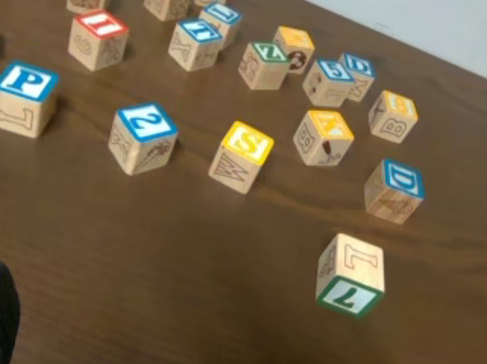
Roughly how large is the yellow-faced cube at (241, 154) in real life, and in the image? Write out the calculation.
True size ≈ 4.1 cm
Edges: (226, 185), (254, 130)
Apparent size = √((254 - 226)² + (185 - 130)²) = 62 px
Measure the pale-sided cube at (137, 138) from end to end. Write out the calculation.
True size ≈ 4.5 cm
Edges: (109, 146), (176, 128)
Apparent size = √((176 - 109)² + (146 - 128)²) = 69 px
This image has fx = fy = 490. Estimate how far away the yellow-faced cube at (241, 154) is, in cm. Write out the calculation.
Depth = focal length × true size / apparent size = 490 × 4.1 / 62 = 32.4 cm
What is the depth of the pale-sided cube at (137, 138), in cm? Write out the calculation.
Depth = focal length × true size / apparent size = 490 × 4.5 / 69 = 32.0 cm
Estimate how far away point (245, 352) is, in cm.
24.9
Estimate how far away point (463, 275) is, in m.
0.346
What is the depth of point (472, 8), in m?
0.577
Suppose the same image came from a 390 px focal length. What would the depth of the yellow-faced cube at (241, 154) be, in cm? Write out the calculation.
Depth = focal length × true size / apparent size = 390 × 4.1 / 62 = 25.8 cm
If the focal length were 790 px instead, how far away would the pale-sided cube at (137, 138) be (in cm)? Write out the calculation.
Depth = focal length × true size / apparent size = 790 × 4.5 / 69 = 51.5 cm
